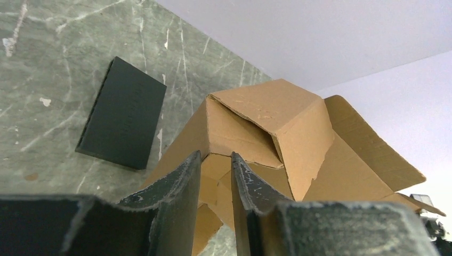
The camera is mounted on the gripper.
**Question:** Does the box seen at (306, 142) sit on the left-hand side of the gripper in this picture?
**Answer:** no

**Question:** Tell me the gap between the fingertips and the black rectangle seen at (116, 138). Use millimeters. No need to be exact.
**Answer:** approximately 248 mm

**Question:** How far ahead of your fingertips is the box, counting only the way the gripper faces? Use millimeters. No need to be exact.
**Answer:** approximately 61 mm

